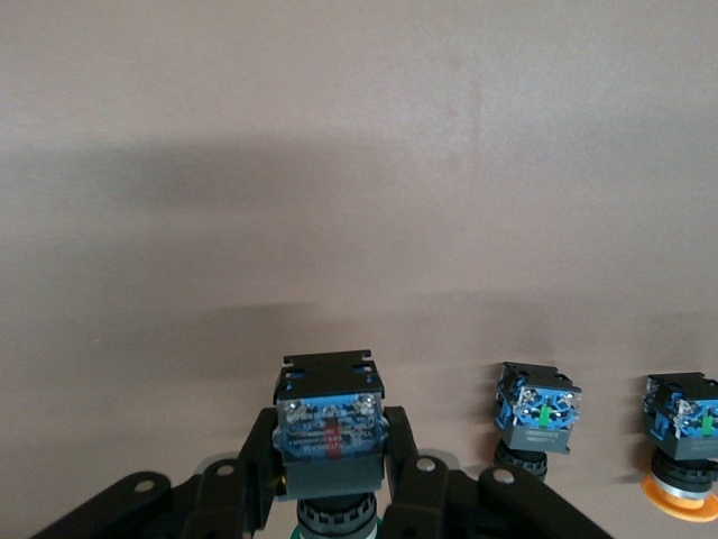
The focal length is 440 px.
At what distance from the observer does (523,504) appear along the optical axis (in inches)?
3.84

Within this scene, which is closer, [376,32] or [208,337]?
[376,32]

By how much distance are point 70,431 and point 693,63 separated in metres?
0.384

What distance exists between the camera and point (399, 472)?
0.120 metres

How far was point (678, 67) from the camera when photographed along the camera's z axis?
209mm

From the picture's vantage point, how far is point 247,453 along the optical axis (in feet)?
0.414

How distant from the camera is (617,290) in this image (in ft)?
0.790

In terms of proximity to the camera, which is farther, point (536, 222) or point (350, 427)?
point (536, 222)

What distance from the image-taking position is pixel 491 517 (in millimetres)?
102

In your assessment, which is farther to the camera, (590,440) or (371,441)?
(590,440)

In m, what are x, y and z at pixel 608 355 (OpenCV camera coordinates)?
(0.145, 0.049, 0.252)

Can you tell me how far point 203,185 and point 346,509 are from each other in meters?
0.158

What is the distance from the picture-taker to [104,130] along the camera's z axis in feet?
0.670

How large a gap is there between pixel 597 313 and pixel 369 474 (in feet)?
0.563

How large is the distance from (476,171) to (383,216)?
5.2 centimetres

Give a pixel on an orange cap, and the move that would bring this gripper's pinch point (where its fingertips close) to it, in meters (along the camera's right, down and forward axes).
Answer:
(675, 502), offset (0.195, 0.075, 0.088)

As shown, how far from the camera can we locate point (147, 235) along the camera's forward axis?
21.9 centimetres

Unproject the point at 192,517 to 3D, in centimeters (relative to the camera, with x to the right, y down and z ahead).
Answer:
(-3.5, 5.1, 9.0)
